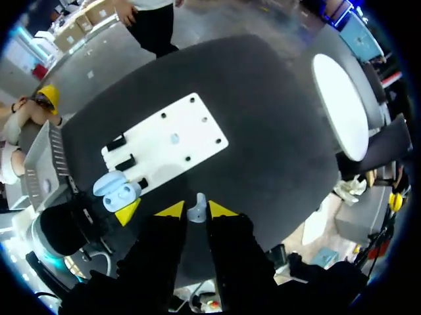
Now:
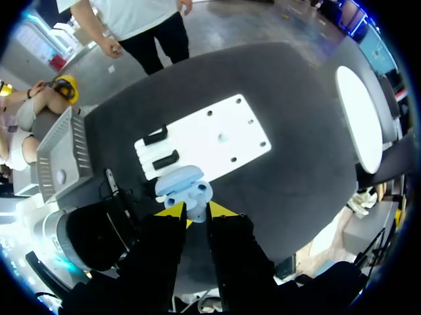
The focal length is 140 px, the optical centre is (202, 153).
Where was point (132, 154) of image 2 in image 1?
[100, 160]
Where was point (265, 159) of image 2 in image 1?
[222, 155]
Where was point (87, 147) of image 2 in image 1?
[65, 156]
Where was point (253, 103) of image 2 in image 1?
[209, 100]
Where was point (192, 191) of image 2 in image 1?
[120, 192]
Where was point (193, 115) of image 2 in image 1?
[149, 119]
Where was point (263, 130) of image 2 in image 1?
[219, 127]
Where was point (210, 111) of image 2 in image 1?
[164, 114]
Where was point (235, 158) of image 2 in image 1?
[189, 157]
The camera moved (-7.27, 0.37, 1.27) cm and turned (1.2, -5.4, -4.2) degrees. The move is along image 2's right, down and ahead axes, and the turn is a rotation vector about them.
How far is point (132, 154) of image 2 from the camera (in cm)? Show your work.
Match in image 1: (100, 160)
Lens distortion: too large to triangulate
Depth by eye: about 31.6 cm
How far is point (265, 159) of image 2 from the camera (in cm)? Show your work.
Match in image 1: (222, 155)
Lens distortion: too large to triangulate
Depth by eye: about 30.4 cm
